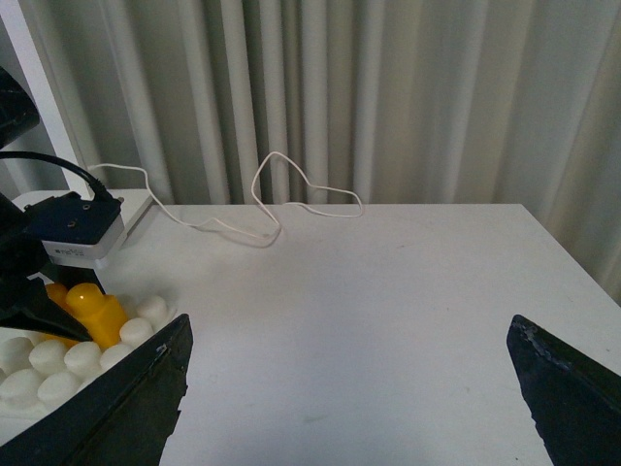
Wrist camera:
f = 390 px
[request] left or right for the yellow block located at <90, 311>
a) right
b) left
[reply] b
[request] how much further does the gripper need to advance to be level with the yellow block located at <90, 311>
a) 151 mm
b) 686 mm
c) 322 mm
d) 1460 mm
[reply] a
